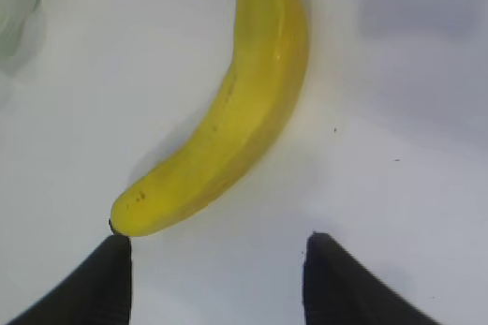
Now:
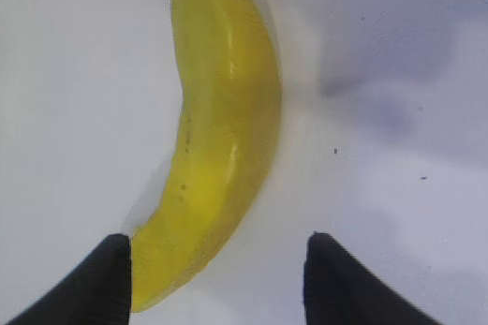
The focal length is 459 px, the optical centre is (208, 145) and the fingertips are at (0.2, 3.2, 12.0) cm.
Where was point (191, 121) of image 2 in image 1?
[236, 78]
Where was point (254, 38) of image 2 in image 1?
[296, 33]
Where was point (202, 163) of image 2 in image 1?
[236, 112]
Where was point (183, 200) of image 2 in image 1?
[211, 140]
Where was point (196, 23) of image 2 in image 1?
[257, 10]
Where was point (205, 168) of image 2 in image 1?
[237, 116]
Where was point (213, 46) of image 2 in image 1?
[266, 30]
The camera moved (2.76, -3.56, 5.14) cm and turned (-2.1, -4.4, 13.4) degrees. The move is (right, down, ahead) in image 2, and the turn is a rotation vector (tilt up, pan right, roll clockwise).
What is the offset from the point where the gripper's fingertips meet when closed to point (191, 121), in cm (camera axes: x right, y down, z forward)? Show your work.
In image 1: (236, 78)
Lens distortion: small
Corrected for the turn = (236, 78) rotated by (2.1, 4.4, -13.4) degrees = (253, 52)
Disparity in y = 52 - 121 = -69 px
Pixels from centre = 52 - 145 = -93 px
Depth = (focal length * move down - pixels from centre * move ahead) / disparity = (459 * (-3.56) - (-93) * 5.14) / (-69) = (-1634.04 - (-478.02)) / (-69) = -1156.02 / (-69) = 16.8 cm
Right of the camera = (x - centre x) * depth / focal length = (191 - 208) * 16.8 / 459 = -0.6 cm
Down from the camera = (y - centre y) * depth / focal length = (121 - 145) * 16.8 / 459 = -0.9 cm
From the fingertips = (right, down, depth) - fingertips = (-0.6, -0.9, 16.8) - (0.2, 3.2, 12.0) = (-0.8, -4.1, 4.8) cm
Is that point where the fingertips would close? no
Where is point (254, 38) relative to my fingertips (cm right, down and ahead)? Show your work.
In image 1: (296, 33)
Lens distortion: small
Corrected for the turn = (296, 33) rotated by (2.1, 4.4, -13.4) degrees = (303, -9)
Disparity in x = 303 - 254 = 49 px
Pixels from centre = 303 - 208 = 95 px
Depth = (focal length * move right - pixels from centre * move ahead) / disparity = (459 * 2.76 - 95 * 5.14) / 49 = (1266.84 - 488.3) / 49 = 778.54 / 49 = 15.9 cm
Right of the camera = (x - centre x) * depth / focal length = (254 - 208) * 15.9 / 459 = 1.6 cm
Down from the camera = (y - centre y) * depth / focal length = (38 - 145) * 15.9 / 459 = -3.7 cm
From the fingertips = (right, down, depth) - fingertips = (1.6, -3.7, 15.9) - (0.2, 3.2, 12.0) = (1.4, -6.9, 3.9) cm
Is that point where the fingertips would close? no
